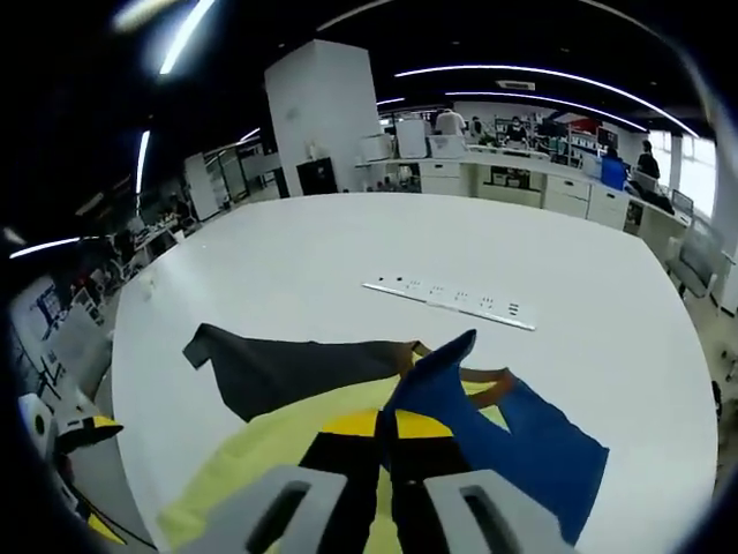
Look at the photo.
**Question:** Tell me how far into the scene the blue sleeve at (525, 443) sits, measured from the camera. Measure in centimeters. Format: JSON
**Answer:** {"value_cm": 17.4}

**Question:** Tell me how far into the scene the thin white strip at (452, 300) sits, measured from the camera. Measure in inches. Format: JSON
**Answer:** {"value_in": 14.5}

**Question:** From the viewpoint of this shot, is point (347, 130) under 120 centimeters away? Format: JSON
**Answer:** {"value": false}

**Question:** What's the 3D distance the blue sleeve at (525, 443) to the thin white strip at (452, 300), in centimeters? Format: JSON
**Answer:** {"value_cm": 23.9}

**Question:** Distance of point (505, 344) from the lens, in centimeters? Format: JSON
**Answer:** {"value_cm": 28.5}

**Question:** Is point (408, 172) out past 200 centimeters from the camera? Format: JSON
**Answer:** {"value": true}

